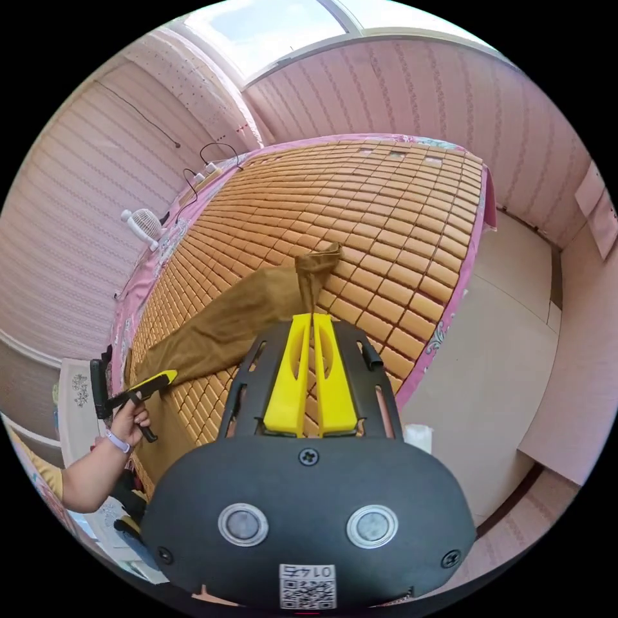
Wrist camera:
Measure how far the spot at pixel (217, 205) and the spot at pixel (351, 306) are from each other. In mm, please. Approximately 648 millimeters.
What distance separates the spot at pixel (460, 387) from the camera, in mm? I'd estimate 534 millimeters.
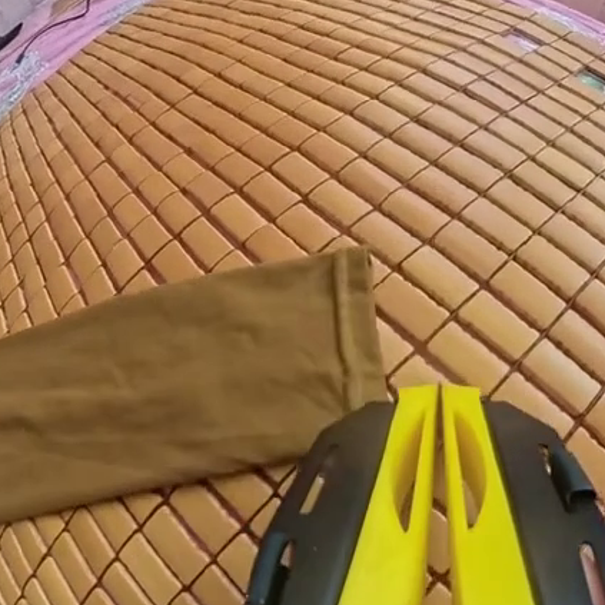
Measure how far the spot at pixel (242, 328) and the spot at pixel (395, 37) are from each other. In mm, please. Approximately 319 millimeters.
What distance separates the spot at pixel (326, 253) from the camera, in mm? I'd estimate 240 millimeters.
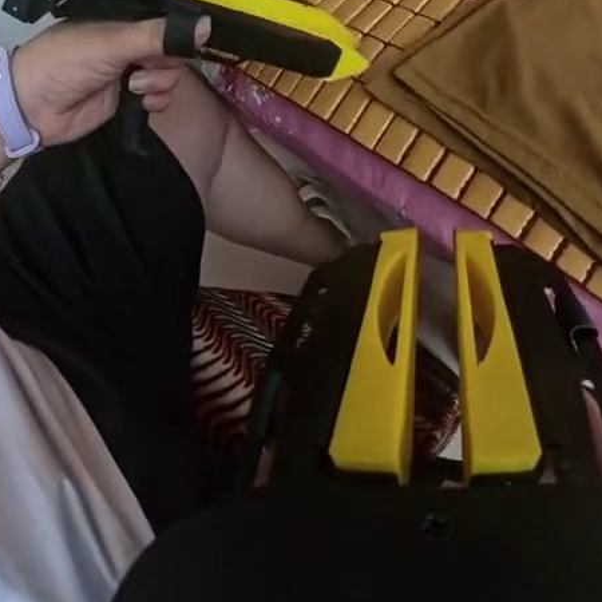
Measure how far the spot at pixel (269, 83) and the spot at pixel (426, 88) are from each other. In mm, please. Approximately 143 millimeters.
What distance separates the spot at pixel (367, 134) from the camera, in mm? I'd estimate 239 millimeters.
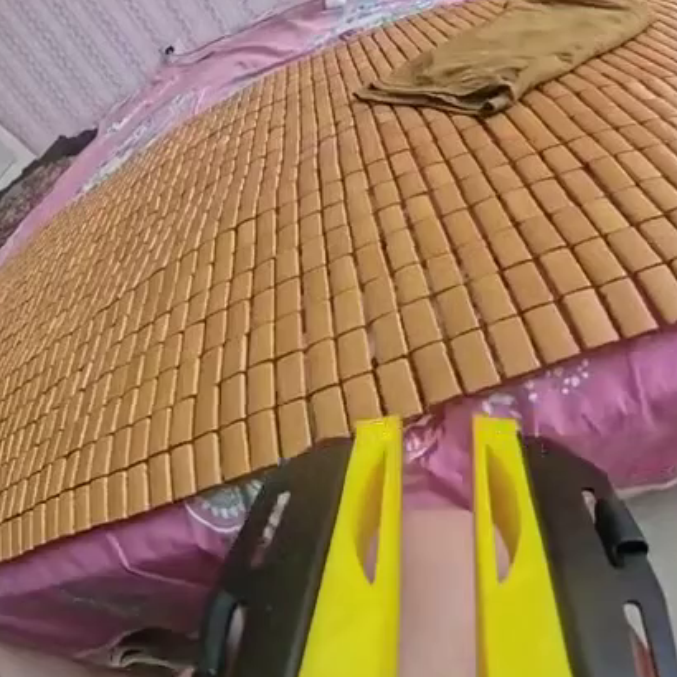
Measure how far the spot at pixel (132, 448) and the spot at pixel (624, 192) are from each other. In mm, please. Approximately 417 millimeters.
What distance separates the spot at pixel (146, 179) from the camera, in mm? I'd estimate 768 millimeters.
